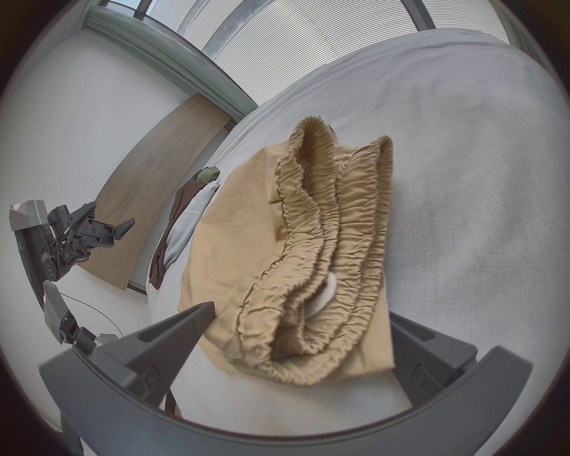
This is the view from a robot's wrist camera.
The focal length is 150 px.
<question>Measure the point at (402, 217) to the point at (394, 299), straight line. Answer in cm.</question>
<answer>Approximately 5cm.</answer>
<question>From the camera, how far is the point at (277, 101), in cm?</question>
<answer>Approximately 60cm.</answer>
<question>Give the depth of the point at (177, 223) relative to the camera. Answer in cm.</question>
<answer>Approximately 41cm.</answer>
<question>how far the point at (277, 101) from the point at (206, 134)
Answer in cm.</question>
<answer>Approximately 71cm.</answer>
